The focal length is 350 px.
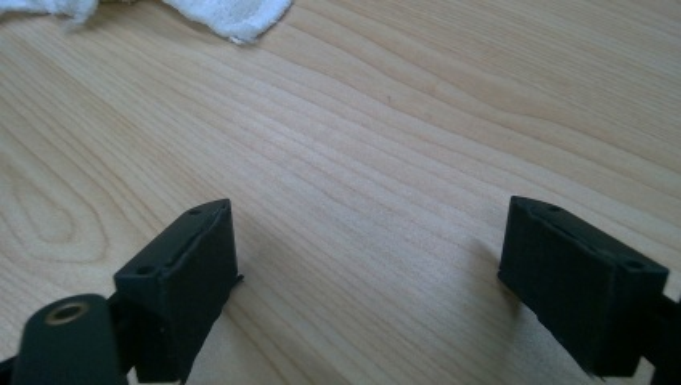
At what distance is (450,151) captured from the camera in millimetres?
126

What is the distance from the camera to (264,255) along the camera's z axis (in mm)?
107

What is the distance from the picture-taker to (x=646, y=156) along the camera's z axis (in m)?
0.125

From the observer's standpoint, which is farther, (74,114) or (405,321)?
(74,114)

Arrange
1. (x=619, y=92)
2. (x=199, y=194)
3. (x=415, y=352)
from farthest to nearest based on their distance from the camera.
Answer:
(x=619, y=92)
(x=199, y=194)
(x=415, y=352)

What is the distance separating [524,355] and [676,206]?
7.7cm

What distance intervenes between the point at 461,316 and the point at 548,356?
2.4 centimetres

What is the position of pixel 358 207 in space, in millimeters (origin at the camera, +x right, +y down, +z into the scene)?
(6, 5, 115)

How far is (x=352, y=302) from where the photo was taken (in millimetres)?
101

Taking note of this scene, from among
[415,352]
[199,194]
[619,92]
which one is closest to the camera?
[415,352]

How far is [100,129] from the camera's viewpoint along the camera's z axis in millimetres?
129

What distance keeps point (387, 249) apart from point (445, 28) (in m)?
0.107

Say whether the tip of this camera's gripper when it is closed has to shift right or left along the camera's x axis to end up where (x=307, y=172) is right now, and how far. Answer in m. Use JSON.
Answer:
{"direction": "left", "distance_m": 0.020}

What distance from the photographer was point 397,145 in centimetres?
12.7

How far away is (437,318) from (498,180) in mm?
53

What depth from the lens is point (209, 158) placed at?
0.124m

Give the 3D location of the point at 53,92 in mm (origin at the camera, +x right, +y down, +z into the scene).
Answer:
(-113, -40, 137)

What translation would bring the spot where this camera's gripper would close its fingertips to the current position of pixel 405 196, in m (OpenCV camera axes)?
(0.013, -0.005, 0.005)

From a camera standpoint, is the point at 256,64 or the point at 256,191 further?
the point at 256,64

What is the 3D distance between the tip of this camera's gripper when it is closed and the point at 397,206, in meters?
0.011

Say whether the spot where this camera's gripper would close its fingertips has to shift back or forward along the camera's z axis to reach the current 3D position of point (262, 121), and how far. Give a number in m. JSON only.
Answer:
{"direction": "forward", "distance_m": 0.019}

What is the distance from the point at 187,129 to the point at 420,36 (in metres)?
0.105

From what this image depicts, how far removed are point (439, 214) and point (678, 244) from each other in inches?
2.96

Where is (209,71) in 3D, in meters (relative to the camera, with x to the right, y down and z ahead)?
(-0.053, -0.050, 0.143)

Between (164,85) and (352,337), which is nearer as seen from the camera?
(352,337)

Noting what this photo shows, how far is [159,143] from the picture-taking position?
0.126 m

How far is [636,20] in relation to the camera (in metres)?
0.158
